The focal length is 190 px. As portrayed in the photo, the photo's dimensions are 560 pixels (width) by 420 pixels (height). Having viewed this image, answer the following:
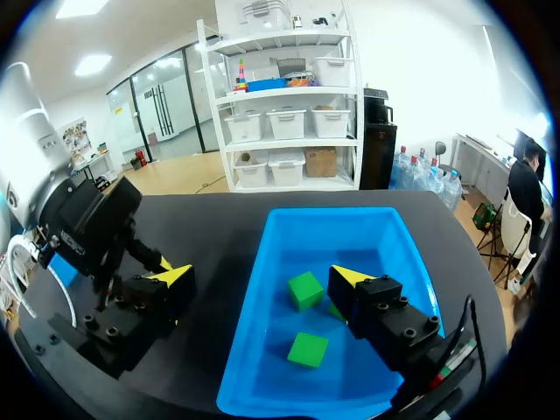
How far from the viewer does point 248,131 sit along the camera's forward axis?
136.5 centimetres

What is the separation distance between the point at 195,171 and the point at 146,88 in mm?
2319

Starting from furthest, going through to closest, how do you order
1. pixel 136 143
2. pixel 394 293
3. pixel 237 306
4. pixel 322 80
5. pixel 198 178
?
pixel 136 143, pixel 198 178, pixel 322 80, pixel 237 306, pixel 394 293

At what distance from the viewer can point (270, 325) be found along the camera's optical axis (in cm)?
17.2

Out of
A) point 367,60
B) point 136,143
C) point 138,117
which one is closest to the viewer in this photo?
point 367,60

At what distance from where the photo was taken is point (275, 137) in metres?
1.358

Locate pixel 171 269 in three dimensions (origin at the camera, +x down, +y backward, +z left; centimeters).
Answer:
(9.5, -23.4, 14.2)

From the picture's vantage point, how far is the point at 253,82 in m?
1.165

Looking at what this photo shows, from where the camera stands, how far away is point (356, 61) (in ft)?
2.909

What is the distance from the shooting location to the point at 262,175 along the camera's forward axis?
1526 mm

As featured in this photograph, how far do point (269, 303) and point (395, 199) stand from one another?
1.123ft

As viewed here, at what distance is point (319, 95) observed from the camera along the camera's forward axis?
1467mm

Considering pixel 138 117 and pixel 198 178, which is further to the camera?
pixel 138 117

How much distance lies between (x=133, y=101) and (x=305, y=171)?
3.856 m

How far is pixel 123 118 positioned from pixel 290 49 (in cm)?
386.3

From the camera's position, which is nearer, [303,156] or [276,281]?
[276,281]

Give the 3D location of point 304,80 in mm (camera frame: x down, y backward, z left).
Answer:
(-964, -1182, -274)

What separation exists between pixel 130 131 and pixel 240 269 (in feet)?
14.737

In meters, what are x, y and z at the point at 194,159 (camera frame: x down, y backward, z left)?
(-0.781, -2.997, 1.294)

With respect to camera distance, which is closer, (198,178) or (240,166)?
(240,166)

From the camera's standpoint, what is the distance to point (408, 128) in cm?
135.0

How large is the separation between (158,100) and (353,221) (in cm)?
393.6

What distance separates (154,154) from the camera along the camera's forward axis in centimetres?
339.1
